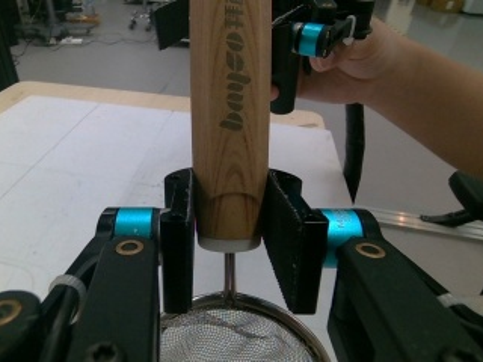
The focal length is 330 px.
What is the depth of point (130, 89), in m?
2.190
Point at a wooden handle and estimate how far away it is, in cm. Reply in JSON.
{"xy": [230, 33], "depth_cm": 8.2}
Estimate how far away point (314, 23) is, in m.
0.163
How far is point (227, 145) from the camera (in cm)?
8.3
